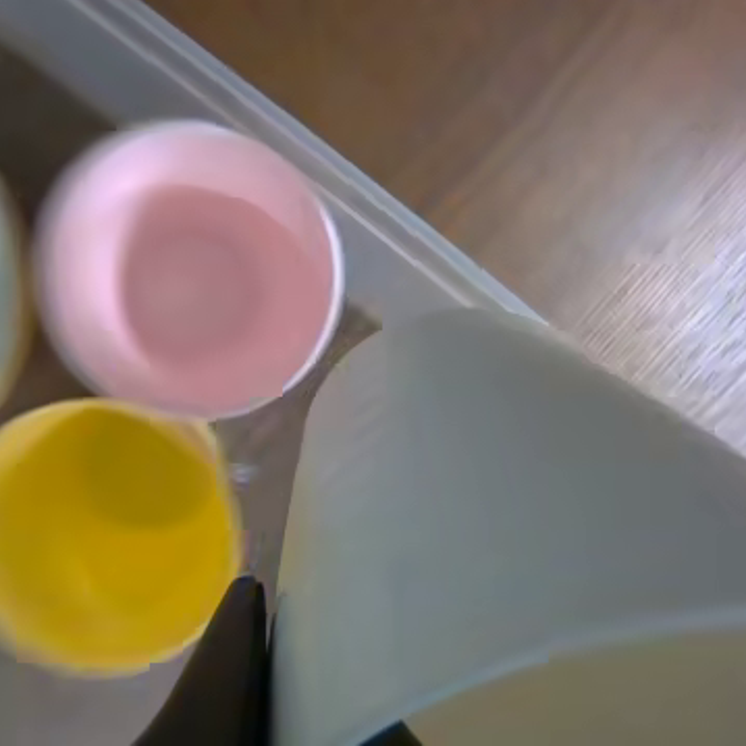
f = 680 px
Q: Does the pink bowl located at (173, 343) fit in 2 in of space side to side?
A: no
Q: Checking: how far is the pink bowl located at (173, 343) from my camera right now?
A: 0.188 m, roughly.
